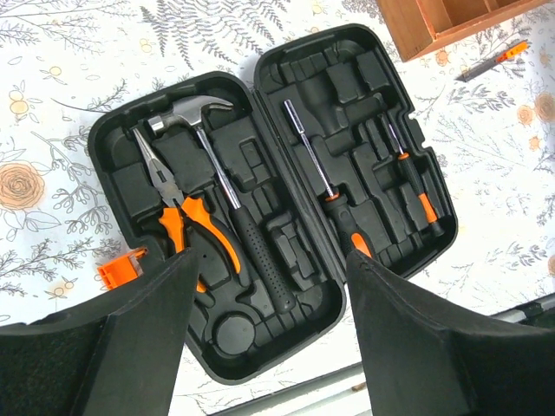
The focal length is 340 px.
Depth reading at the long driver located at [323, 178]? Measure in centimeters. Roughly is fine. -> 32 centimeters
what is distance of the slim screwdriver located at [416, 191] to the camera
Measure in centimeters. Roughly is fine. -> 35 centimeters
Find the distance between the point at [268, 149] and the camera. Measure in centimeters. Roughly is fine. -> 30 centimeters
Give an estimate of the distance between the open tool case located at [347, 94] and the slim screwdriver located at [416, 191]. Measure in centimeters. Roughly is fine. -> 12 centimeters
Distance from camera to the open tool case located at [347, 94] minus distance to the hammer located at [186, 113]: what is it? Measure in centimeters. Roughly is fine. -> 4 centimeters
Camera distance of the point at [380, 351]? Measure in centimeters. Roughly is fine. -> 10 centimeters
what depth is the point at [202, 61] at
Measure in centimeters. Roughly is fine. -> 32 centimeters
